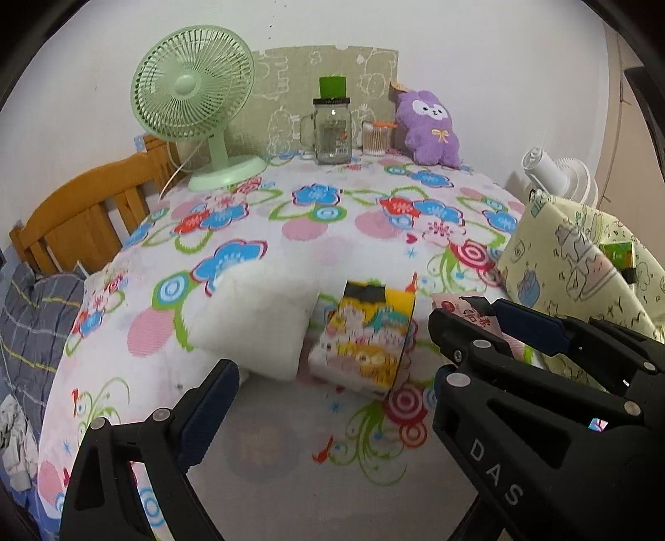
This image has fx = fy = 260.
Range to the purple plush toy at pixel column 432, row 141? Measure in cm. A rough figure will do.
The depth is 46 centimetres.
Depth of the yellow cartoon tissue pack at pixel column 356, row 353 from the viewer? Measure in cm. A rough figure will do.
I'd say 15 centimetres.
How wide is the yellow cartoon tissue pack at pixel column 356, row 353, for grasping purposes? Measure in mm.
Approximately 50 millimetres.
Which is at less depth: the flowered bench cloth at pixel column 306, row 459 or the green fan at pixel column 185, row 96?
That would be the flowered bench cloth.
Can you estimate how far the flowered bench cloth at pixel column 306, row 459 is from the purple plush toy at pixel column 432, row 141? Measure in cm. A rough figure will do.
Approximately 58 centimetres.
